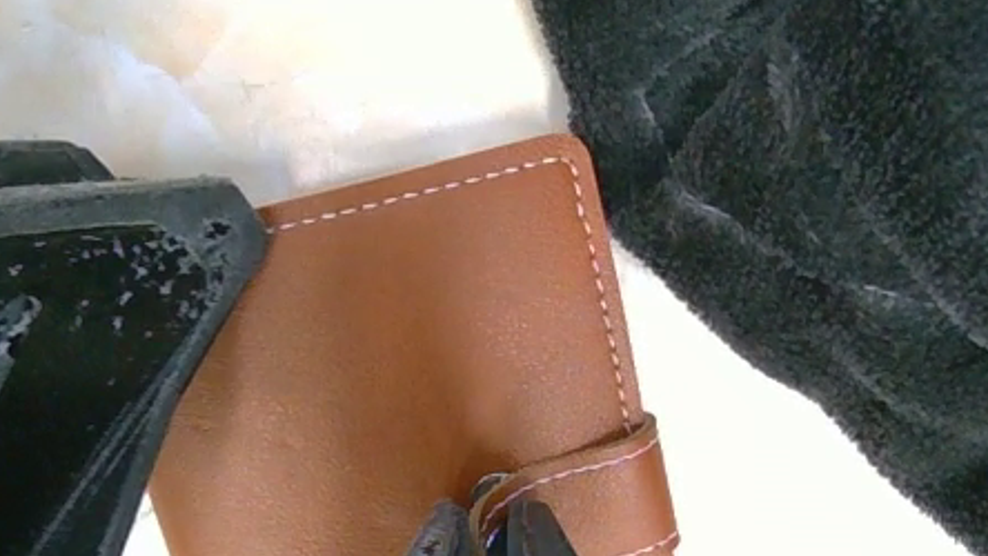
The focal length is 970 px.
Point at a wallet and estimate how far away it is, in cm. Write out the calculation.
Position in the image: (415, 379)
Edges: (157, 514), (636, 394)
Apparent span = √((636 - 157)² + (514 - 394)²) = 494 px
Physical span ≈ 7.6 cm
Distance from the camera = focal length × physical span / apparent span = 970 × 7.6 / 494 = 14.9 cm
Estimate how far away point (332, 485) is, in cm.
14.9
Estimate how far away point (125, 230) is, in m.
0.112
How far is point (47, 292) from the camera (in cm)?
10.5
